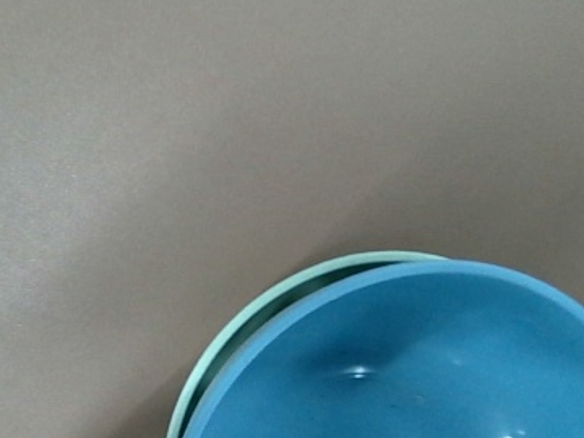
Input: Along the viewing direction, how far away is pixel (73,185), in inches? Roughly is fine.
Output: 9 inches.
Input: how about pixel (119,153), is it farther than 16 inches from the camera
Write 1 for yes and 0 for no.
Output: 0
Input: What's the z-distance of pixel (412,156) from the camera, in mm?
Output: 253 millimeters.
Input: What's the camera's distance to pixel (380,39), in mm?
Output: 250 millimeters.
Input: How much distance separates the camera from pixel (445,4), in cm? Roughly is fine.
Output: 26 centimeters.
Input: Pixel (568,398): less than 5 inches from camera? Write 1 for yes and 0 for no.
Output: 0
